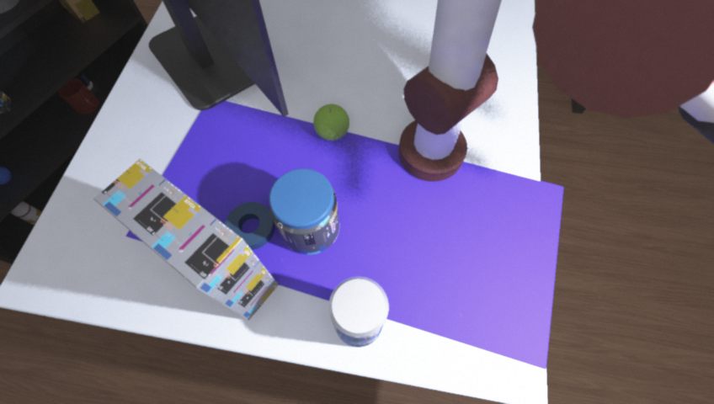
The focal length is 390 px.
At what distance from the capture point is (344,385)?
3.908 ft

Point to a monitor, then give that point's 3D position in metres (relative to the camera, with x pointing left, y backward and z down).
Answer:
[217, 66], at (0.259, -0.728, -0.251)

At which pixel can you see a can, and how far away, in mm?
(358, 310), 425 mm

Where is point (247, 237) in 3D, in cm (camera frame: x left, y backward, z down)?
(15.9, -57.2, 5.2)

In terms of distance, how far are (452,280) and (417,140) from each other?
217mm

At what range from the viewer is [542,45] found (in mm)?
203

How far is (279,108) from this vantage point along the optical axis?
1.726 ft

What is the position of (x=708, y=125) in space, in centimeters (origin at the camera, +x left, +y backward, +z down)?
(-19.2, -21.4, -4.2)

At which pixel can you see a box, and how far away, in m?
(189, 238), 0.387 m

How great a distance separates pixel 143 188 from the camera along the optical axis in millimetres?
411

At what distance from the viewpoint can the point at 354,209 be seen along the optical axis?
0.611 m

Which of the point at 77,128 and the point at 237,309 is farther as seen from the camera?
the point at 77,128

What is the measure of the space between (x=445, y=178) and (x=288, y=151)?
26.4 centimetres

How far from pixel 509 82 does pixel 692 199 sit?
1230 mm

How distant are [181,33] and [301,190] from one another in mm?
403

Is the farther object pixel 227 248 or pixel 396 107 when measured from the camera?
pixel 396 107

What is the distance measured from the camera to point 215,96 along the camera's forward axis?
69.8 centimetres

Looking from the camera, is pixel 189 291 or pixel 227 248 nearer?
pixel 227 248

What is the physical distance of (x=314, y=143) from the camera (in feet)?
2.182

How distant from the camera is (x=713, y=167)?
1.513 m
